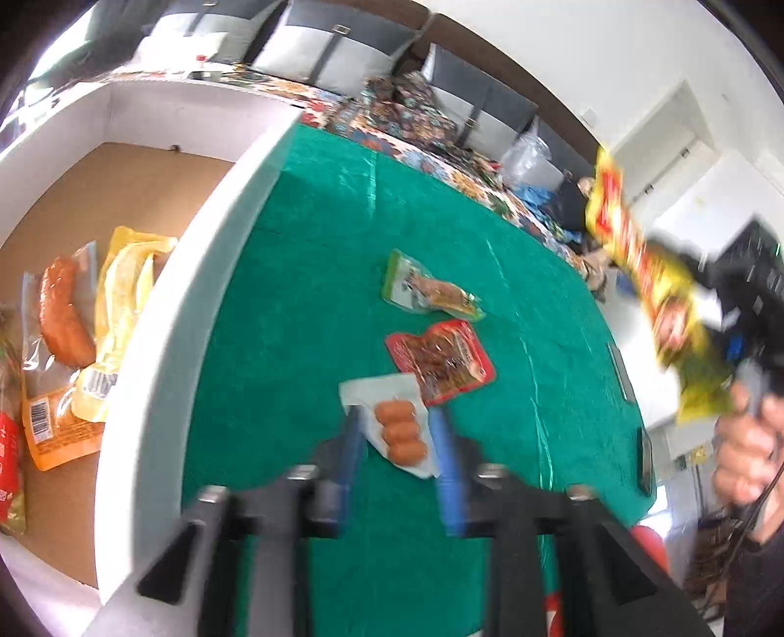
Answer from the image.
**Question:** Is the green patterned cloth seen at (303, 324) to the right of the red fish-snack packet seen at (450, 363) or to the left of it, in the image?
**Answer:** left

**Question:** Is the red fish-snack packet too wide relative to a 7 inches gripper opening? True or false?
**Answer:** False

